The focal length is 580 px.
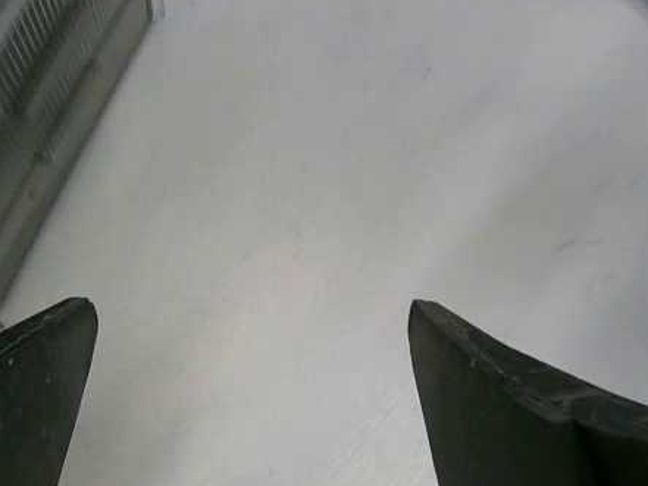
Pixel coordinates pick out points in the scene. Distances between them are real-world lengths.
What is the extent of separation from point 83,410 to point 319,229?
0.604 feet

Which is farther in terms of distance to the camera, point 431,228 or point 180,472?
point 431,228

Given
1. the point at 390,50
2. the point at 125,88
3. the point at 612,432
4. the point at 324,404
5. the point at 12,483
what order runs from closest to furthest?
the point at 612,432
the point at 12,483
the point at 324,404
the point at 125,88
the point at 390,50

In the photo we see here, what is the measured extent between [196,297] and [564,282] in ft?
0.820

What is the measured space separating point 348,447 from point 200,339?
11.0cm

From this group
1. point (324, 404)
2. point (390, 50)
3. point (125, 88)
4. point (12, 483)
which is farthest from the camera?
point (390, 50)

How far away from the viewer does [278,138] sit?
1.318 feet

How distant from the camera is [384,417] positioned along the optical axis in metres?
0.355

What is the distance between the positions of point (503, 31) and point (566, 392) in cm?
44.0

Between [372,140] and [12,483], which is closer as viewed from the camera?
[12,483]

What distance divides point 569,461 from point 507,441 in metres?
0.019

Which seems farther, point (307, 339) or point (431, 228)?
point (431, 228)

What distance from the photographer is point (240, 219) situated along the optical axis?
14.85 inches

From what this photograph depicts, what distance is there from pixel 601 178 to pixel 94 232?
362mm

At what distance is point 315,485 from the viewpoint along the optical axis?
334 millimetres

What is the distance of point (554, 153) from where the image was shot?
0.443 m

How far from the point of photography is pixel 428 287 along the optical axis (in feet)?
1.275

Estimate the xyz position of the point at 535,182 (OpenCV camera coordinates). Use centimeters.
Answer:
(15.1, -4.3, 43.1)

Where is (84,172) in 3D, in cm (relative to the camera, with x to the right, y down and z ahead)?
(-15.7, -4.6, 36.7)

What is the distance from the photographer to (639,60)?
48.8cm

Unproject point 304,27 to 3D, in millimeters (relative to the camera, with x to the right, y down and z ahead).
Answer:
(-15, -163, 436)

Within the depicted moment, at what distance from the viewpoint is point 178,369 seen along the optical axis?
0.339 metres

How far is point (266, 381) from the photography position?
348 millimetres
